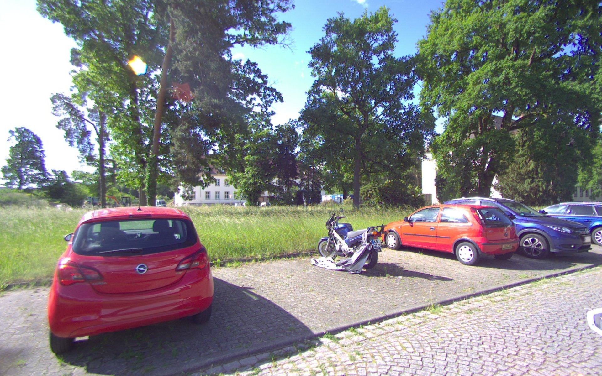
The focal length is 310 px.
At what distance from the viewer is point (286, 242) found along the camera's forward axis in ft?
29.5

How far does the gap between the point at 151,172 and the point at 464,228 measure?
22581mm

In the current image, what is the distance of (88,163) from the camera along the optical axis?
4001 cm

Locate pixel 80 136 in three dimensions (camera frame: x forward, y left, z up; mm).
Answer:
(39543, 28560, 6648)

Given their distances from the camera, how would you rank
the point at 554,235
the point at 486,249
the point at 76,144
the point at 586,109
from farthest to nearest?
1. the point at 76,144
2. the point at 586,109
3. the point at 554,235
4. the point at 486,249

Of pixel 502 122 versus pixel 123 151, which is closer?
pixel 123 151

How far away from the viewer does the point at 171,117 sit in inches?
949

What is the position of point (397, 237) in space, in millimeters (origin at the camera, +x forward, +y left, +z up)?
(9384, -2859, -1396)

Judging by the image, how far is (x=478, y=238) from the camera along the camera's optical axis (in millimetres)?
7248

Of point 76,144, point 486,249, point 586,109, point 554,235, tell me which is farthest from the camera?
point 76,144

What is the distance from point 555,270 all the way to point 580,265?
4.40 feet

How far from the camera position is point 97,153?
40651 millimetres

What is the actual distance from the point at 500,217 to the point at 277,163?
47.1 m

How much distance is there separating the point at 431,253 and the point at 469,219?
1.89 meters

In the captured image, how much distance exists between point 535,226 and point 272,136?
46.3m

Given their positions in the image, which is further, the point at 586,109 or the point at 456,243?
the point at 586,109

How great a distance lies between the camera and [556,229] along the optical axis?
8.12m

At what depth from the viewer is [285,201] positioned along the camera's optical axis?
49449mm

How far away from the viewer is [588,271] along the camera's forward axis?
7.02 meters

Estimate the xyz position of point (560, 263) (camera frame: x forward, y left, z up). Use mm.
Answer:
(7555, -6282, -1721)

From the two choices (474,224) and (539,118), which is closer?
(474,224)

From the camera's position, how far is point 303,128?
28.3 metres

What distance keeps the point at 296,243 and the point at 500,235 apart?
529cm
